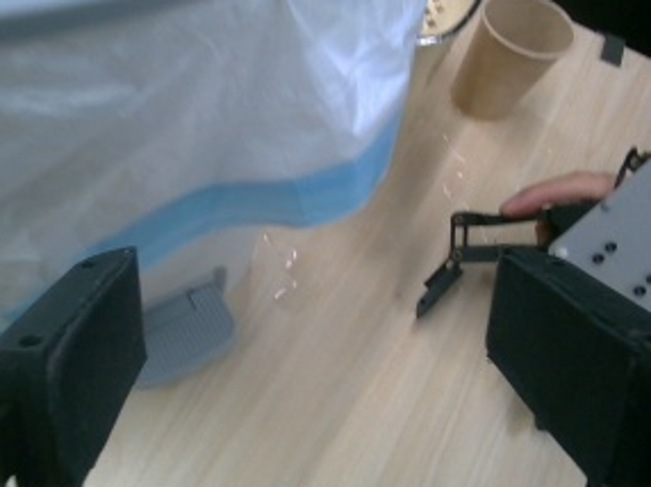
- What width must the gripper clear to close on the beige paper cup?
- roughly 6.1 centimeters
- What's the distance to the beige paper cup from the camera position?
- roughly 37.4 centimeters
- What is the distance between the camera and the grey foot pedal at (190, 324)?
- roughly 28.0 centimeters
